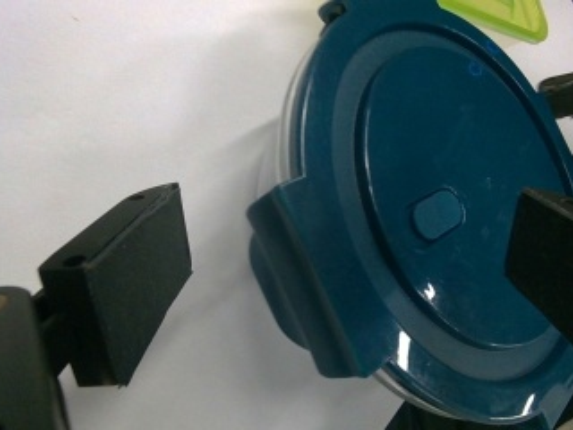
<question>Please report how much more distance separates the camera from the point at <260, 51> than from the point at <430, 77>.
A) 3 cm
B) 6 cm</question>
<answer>B</answer>
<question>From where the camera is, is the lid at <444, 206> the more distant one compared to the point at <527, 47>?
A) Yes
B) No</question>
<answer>B</answer>
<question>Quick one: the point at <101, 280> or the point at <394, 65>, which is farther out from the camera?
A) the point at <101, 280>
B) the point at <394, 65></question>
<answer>B</answer>
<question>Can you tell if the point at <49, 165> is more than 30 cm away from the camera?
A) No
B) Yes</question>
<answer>A</answer>
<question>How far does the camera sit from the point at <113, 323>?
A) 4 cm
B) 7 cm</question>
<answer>B</answer>
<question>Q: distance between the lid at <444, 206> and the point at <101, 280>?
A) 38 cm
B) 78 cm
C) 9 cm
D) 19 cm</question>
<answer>C</answer>
